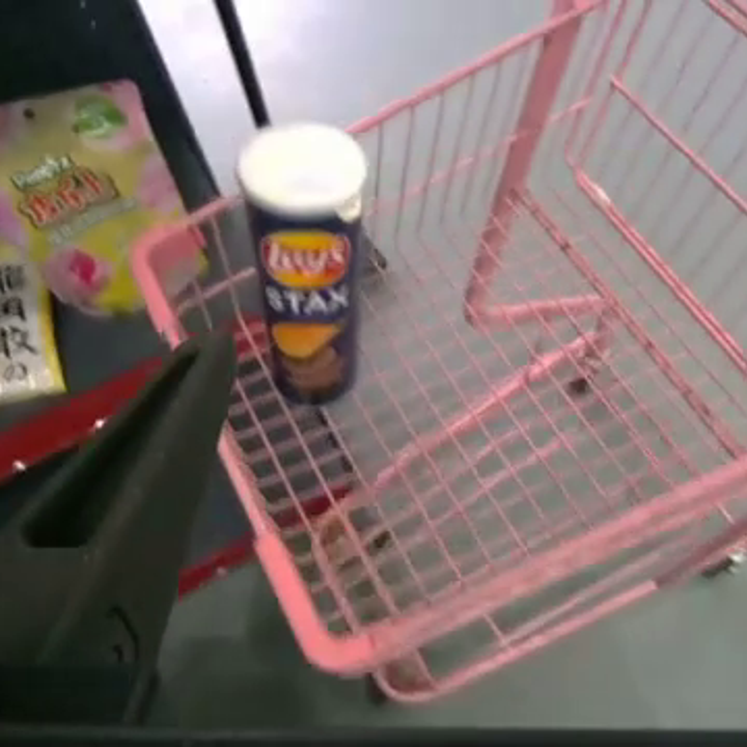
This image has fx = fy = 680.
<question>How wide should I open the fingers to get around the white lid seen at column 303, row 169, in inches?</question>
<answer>2.6 inches</answer>
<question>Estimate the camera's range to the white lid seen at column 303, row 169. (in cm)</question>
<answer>34.7 centimeters</answer>
